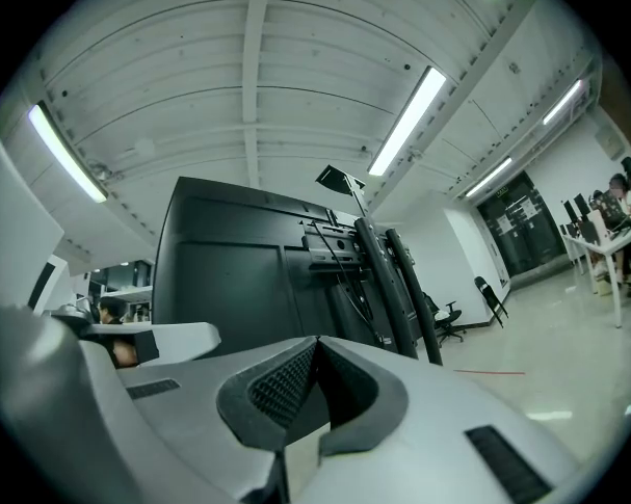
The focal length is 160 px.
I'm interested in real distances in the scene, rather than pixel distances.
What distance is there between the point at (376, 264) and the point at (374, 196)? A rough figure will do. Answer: Around 2627 millimeters.
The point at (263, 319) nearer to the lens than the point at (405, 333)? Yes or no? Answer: Yes.
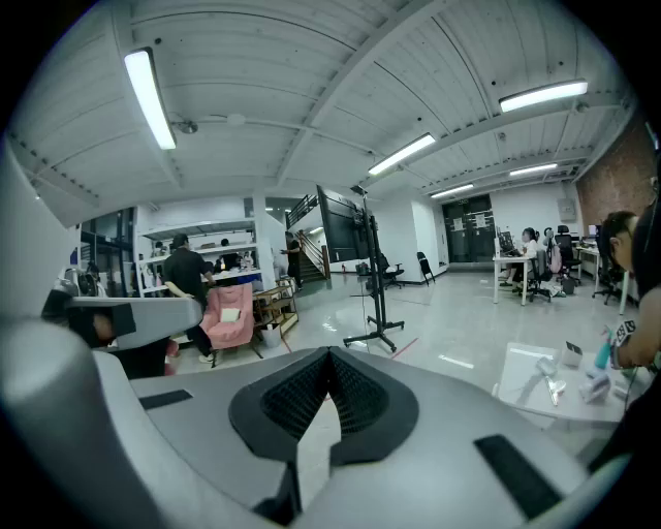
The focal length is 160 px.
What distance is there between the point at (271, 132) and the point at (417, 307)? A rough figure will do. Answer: Around 3625 millimeters.
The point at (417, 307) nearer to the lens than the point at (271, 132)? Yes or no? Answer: No.
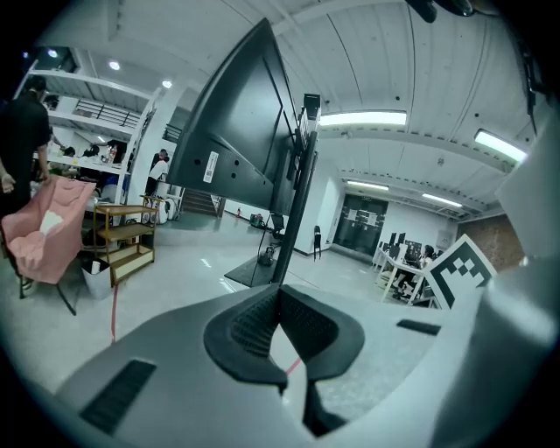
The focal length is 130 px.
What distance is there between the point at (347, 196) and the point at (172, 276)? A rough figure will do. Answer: Around 6101 millimeters.
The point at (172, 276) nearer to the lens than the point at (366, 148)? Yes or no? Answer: Yes.
